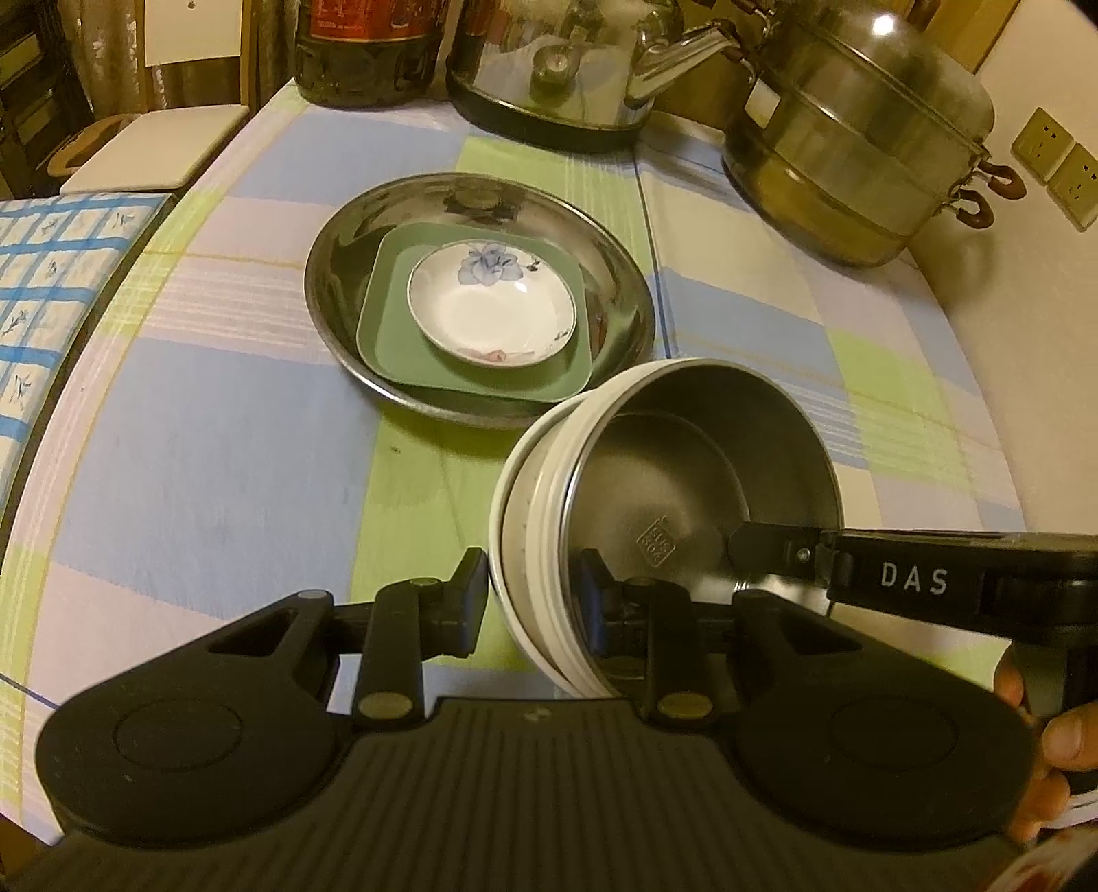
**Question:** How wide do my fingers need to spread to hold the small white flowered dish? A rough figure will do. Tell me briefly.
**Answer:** I'd estimate 0.10 m.

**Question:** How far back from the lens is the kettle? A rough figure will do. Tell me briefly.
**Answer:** Its depth is about 0.39 m.

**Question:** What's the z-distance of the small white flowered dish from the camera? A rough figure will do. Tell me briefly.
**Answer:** Depth: 0.32 m.

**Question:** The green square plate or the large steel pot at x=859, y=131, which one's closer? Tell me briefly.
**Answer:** Pretty sure it's the green square plate.

